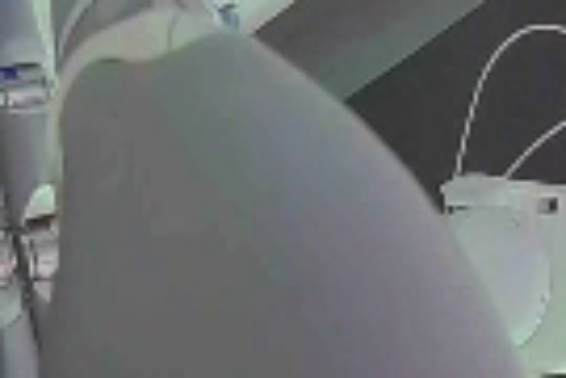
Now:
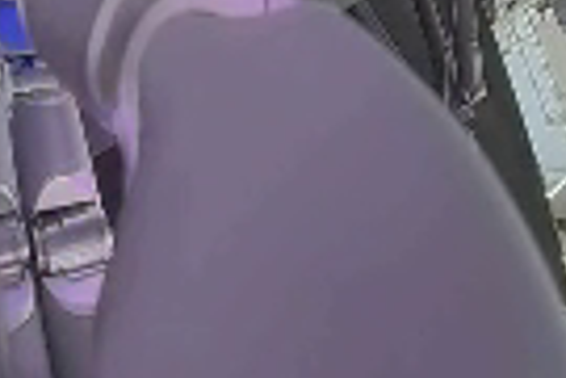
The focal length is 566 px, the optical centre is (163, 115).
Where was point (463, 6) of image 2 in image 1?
out of view
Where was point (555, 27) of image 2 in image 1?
out of view
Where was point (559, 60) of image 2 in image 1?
out of view
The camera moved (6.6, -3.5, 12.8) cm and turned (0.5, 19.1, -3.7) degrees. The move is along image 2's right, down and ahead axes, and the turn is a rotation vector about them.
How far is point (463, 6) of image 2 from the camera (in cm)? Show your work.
In image 1: out of view, so can't triangulate
Depth by eye ≈ 57.2 cm
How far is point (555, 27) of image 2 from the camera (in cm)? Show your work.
In image 1: out of view, so can't triangulate
Depth by eye ≈ 289.0 cm
